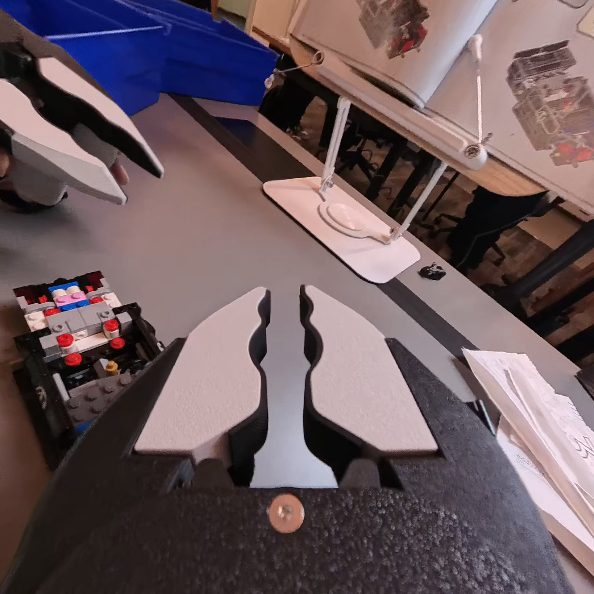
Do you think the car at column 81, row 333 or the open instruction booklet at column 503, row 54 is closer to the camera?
The car
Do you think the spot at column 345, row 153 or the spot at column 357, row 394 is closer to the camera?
The spot at column 357, row 394
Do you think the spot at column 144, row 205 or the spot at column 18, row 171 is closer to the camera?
The spot at column 18, row 171
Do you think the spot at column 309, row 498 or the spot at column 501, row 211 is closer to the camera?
The spot at column 309, row 498
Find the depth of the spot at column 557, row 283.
2.860 m
